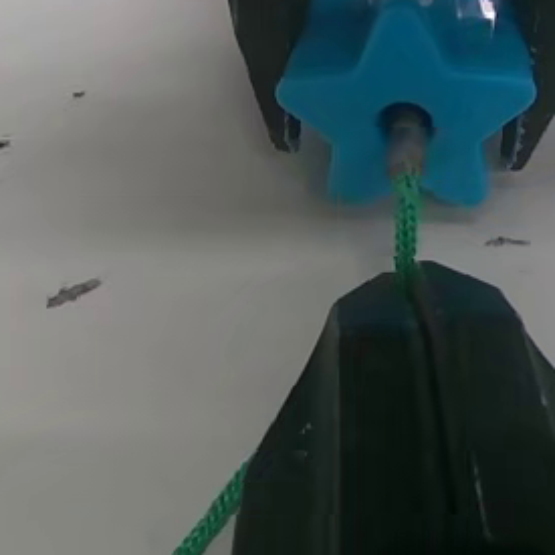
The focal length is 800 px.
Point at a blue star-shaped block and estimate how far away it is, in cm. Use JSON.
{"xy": [424, 37], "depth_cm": 9.8}
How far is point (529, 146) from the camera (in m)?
0.12
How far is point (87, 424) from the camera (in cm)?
10.1
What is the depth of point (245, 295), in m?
0.11
